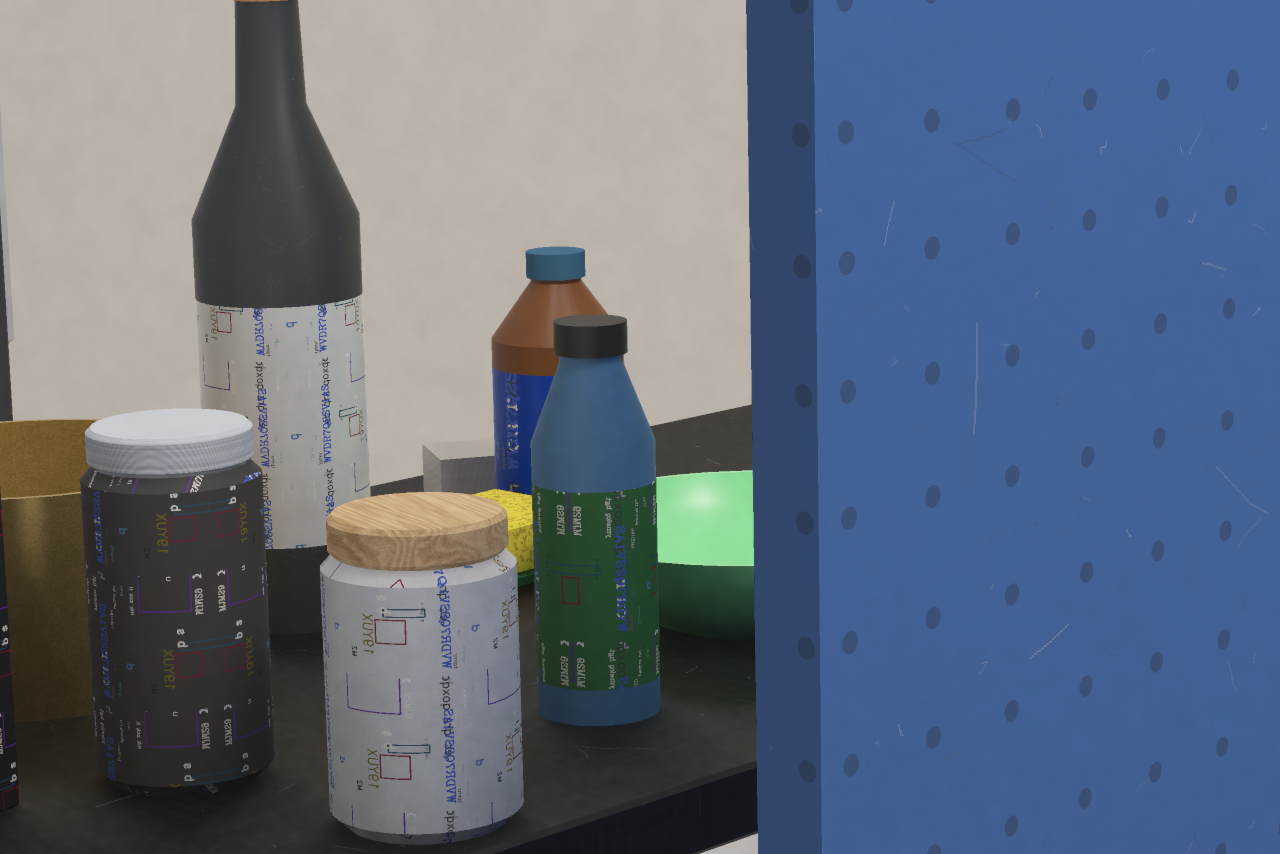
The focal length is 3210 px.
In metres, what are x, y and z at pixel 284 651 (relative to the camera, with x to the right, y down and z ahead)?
(-0.158, 0.100, 1.429)

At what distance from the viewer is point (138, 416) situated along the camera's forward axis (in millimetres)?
1241

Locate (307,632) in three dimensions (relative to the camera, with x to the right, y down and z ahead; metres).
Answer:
(-0.151, 0.093, 1.459)

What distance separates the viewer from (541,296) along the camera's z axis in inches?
63.60

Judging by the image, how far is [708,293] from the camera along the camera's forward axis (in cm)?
389.2

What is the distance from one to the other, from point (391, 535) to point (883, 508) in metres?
0.436

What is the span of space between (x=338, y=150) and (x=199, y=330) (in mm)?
2621

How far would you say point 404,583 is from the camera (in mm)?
1141

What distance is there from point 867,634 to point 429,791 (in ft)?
1.481

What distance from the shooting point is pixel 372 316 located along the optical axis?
407.7cm

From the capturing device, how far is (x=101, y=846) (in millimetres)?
1170

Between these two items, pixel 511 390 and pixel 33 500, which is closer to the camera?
pixel 33 500

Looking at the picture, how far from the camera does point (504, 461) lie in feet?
5.343

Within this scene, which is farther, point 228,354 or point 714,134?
point 714,134

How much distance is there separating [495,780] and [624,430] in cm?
18.3

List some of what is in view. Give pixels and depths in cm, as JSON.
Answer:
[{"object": "jar", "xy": [421, 667], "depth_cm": 114.5}]

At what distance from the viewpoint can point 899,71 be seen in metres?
0.713

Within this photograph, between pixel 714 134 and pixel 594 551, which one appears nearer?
pixel 594 551
